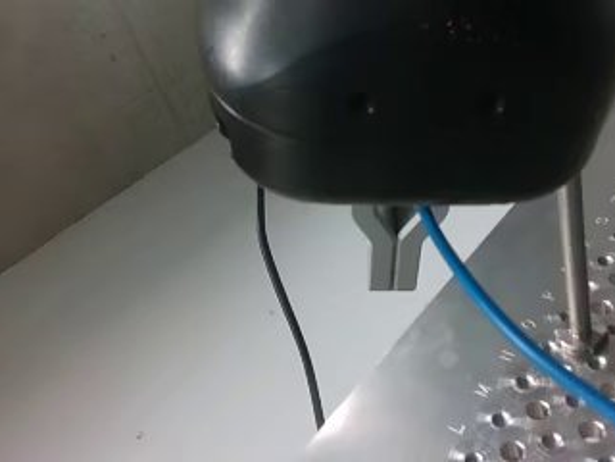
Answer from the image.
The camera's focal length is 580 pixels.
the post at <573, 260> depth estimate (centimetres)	21
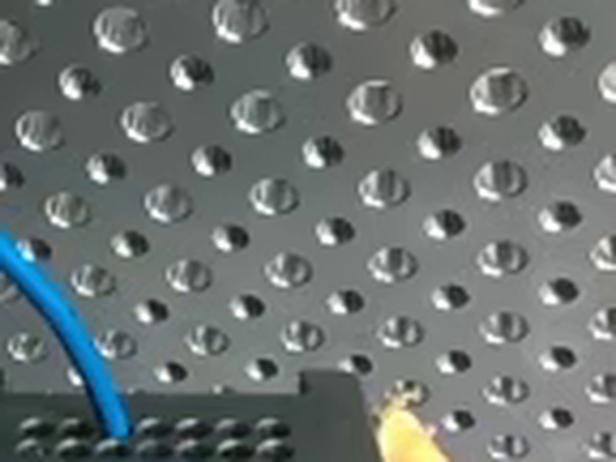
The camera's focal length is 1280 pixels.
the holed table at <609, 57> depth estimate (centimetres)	22
